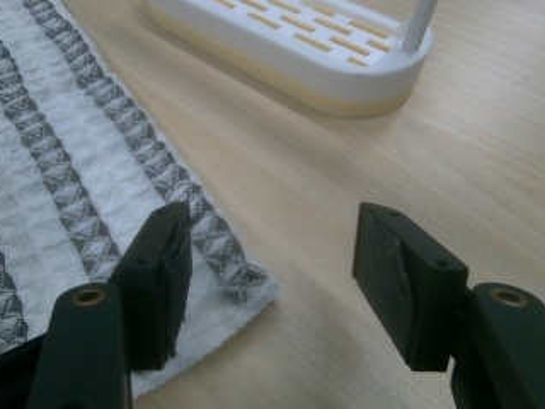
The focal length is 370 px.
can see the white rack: YES
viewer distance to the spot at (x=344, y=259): 14 centimeters
